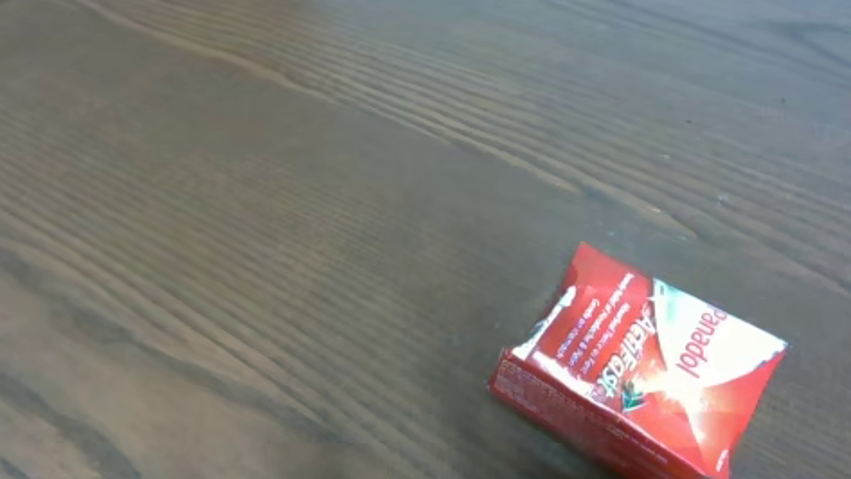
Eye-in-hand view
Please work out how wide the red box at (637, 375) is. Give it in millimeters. 76 mm
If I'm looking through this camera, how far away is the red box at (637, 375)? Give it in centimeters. 20.2 cm
